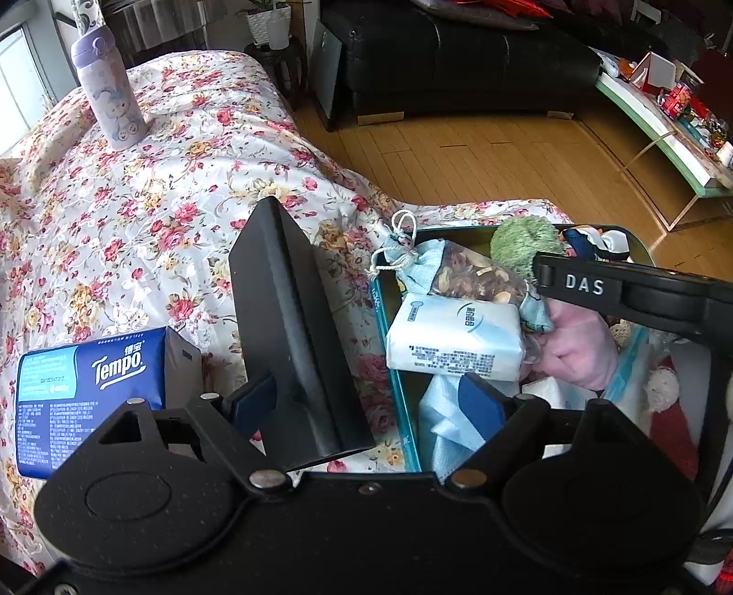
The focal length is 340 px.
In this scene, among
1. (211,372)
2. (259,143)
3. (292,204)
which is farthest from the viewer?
(259,143)

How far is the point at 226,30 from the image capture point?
718 millimetres

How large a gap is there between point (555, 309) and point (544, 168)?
0.908 meters

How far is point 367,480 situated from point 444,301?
0.473 feet

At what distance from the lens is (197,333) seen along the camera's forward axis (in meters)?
0.221

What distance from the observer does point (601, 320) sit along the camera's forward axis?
7.96 inches

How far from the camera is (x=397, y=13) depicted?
69.1cm

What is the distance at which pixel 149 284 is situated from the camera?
0.241m

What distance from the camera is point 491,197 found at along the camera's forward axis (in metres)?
0.828

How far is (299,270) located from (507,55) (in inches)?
40.09

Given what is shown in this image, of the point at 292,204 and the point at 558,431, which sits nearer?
the point at 558,431

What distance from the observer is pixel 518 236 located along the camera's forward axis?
0.768 feet

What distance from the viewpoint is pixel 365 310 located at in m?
0.240

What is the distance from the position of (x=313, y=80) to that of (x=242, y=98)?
0.719 m

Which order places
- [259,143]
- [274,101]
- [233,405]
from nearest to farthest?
[233,405]
[259,143]
[274,101]

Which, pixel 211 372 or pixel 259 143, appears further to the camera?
pixel 259 143

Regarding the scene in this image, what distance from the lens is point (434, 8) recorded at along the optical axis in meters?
0.650

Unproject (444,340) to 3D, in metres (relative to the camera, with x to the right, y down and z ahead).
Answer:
(0.037, 0.021, 0.167)

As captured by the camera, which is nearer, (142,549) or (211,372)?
(142,549)

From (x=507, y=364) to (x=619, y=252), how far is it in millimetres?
197

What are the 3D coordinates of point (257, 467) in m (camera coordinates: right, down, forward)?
(-0.023, 0.035, 0.063)

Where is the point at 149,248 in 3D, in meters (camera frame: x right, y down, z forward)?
(-0.197, -0.045, 0.259)

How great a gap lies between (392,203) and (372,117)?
25.60 inches
